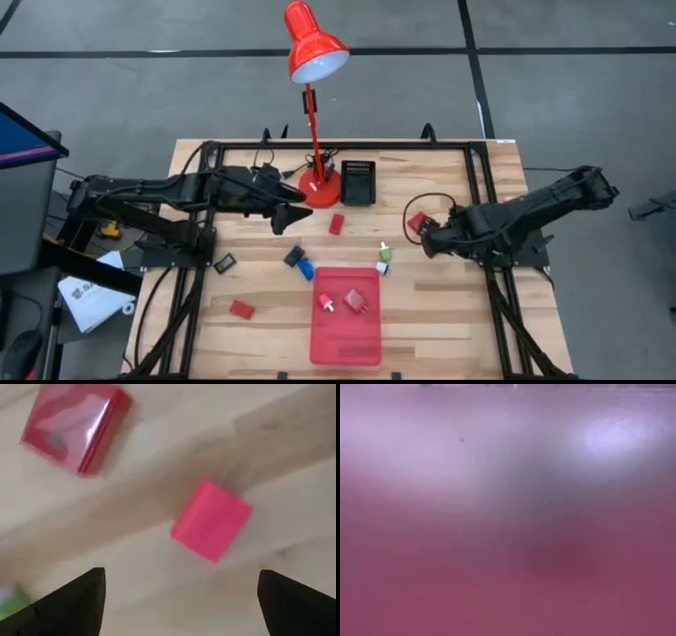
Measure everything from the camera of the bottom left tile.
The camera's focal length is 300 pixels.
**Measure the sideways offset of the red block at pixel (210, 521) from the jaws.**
0.8 inches to the right, approximately.

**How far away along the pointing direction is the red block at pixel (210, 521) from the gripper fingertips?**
2.4 inches ahead.

